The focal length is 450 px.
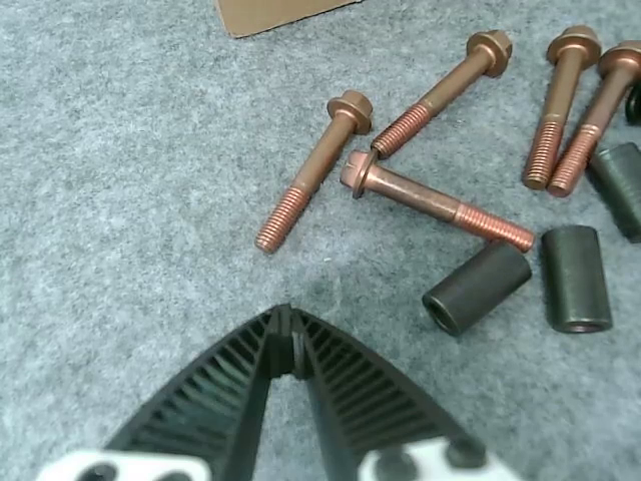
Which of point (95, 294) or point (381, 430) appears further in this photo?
point (95, 294)

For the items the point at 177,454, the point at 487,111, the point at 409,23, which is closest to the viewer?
the point at 177,454

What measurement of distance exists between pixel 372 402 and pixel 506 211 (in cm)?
11.5

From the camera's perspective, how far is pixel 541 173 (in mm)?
175

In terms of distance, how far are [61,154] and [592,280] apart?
0.217 m

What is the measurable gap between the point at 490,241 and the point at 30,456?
0.179 meters

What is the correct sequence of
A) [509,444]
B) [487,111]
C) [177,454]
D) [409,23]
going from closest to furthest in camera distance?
[177,454]
[509,444]
[487,111]
[409,23]

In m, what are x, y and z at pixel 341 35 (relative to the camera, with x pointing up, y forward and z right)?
(0.099, 0.218, 0.011)

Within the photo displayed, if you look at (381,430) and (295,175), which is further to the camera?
(295,175)

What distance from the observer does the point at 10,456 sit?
154 millimetres

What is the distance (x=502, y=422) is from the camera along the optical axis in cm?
14.8

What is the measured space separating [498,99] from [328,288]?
11.2cm

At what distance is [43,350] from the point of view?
0.550 feet

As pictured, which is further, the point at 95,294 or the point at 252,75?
the point at 252,75

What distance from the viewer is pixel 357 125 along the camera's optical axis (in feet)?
0.622

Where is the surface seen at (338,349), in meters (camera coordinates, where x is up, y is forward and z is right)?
(-0.026, 0.110, 0.005)

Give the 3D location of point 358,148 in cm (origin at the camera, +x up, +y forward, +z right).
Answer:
(3.9, 19.2, 1.7)

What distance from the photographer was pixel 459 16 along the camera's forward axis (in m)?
0.218

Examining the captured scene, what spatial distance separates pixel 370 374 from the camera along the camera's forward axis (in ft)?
0.325

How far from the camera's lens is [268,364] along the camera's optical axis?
11.4 cm

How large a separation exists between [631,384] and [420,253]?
81 mm

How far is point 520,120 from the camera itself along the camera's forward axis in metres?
0.193

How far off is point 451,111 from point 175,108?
4.86 inches
